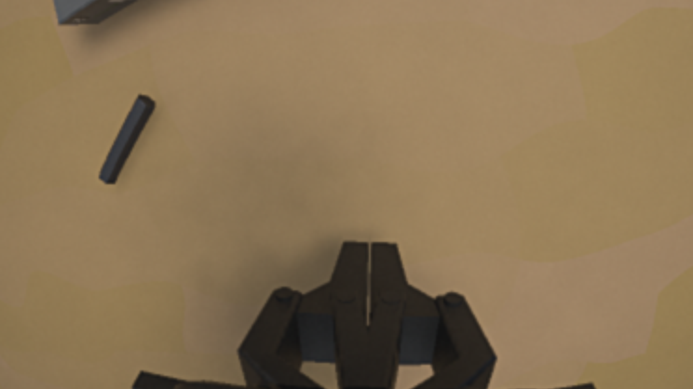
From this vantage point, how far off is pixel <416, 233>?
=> 14.1cm
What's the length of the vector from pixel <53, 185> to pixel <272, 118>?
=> 11.3cm
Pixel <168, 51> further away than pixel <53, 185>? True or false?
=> False
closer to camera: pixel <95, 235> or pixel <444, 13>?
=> Pixel <444, 13>
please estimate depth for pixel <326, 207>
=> 13.9cm
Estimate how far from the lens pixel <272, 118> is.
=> 12.8cm
